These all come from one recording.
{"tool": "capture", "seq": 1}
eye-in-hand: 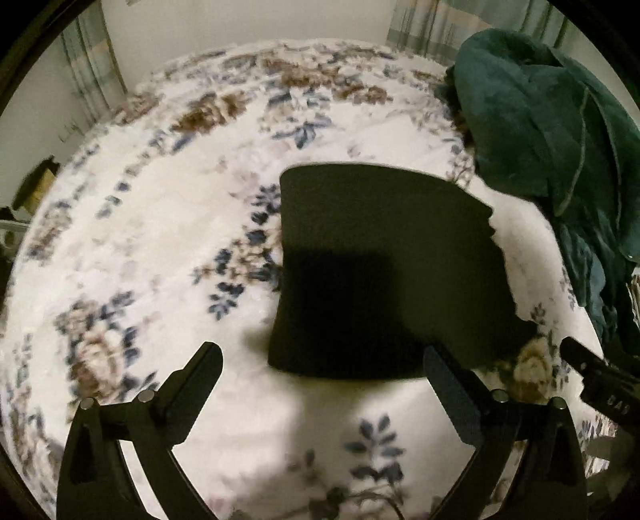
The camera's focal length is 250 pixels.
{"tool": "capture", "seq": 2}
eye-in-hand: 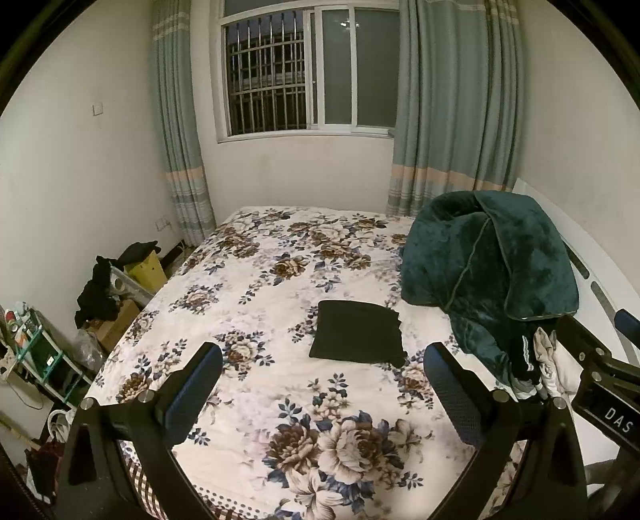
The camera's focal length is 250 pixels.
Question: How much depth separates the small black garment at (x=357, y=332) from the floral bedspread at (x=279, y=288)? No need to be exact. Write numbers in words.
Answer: Twenty centimetres.

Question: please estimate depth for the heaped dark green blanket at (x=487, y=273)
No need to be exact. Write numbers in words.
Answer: Eighty-eight centimetres.

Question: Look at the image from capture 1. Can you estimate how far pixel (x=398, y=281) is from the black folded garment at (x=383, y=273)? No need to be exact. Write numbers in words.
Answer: Two centimetres.

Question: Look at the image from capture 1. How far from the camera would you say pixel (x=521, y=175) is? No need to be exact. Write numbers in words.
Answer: Twenty-seven centimetres.

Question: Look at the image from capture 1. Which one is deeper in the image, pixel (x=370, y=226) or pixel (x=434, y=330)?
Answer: Pixel (x=370, y=226).

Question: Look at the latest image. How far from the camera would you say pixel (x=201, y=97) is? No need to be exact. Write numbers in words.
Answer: One hundred forty-nine centimetres.

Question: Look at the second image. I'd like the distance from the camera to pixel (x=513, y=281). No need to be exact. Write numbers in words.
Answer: Eighty-one centimetres.

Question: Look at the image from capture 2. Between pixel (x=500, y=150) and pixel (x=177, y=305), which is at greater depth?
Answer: Pixel (x=500, y=150).

